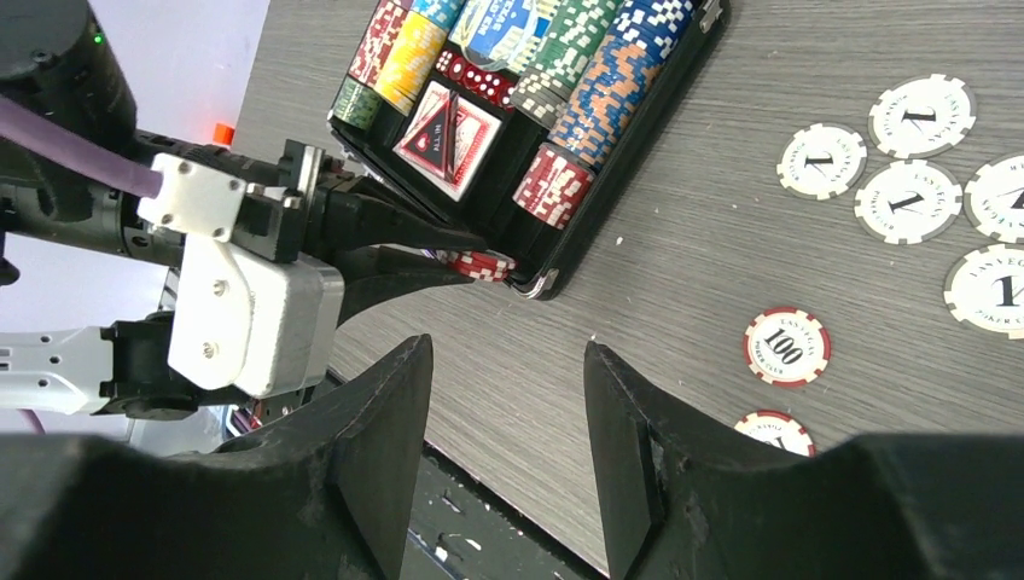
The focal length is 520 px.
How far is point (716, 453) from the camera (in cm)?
6.9
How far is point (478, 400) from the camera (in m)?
0.38
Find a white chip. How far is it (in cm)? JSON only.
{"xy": [908, 202], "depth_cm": 23.8}
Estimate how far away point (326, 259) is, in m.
0.21
